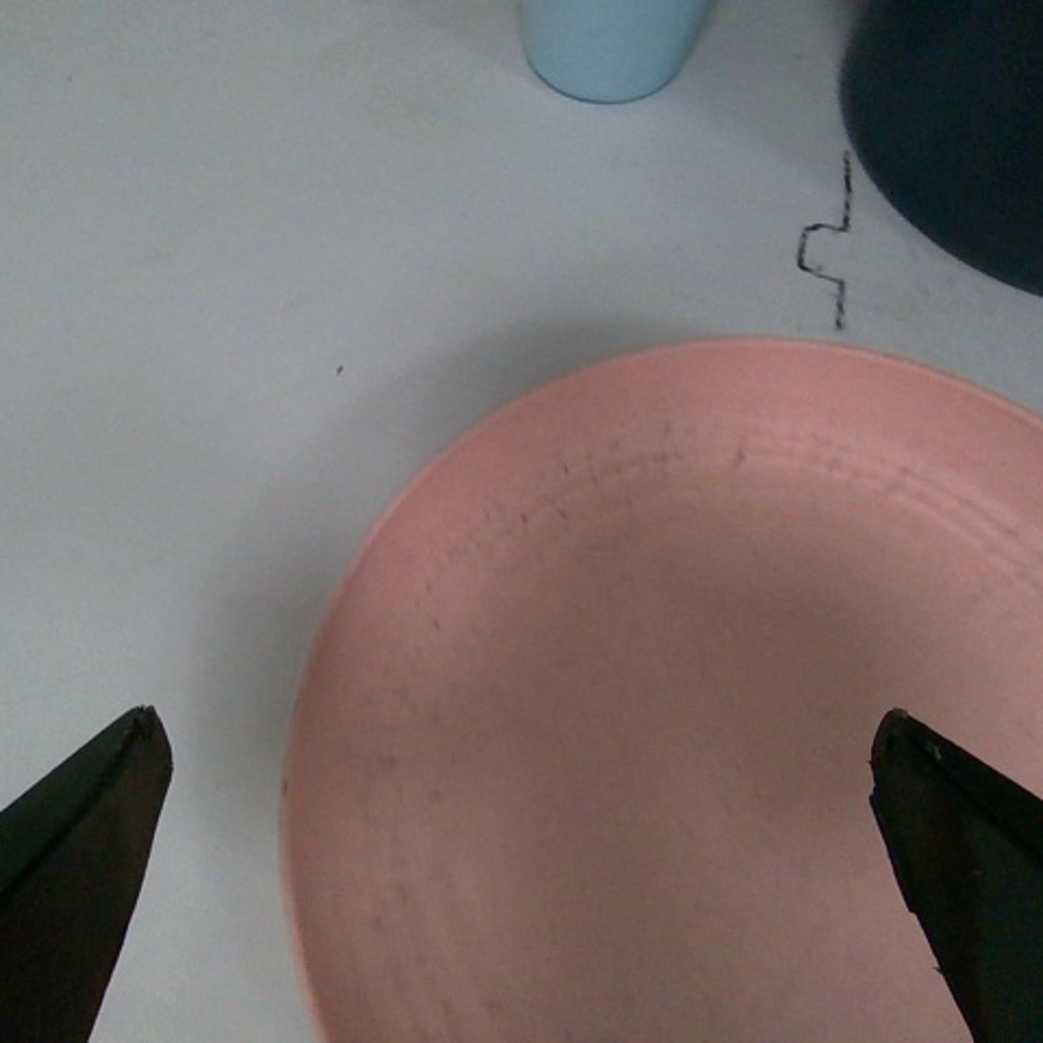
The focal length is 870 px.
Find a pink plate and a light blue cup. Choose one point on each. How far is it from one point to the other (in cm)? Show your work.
Pink plate: pixel (613, 652), depth ~ 21.4 cm
Light blue cup: pixel (594, 48), depth ~ 26.4 cm
Difference in the image plane ~ 17.8 cm
Depth difference = 26.4 - 21.4 = 5.0 cm
Straight-line distance = sqrt(difference in the image plane**2 + depth difference**2) = sqrt(17.8**2 + 5.0**2) = 18.5 cm
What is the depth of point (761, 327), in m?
0.254
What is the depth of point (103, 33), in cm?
30.3
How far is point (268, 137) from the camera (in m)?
0.284
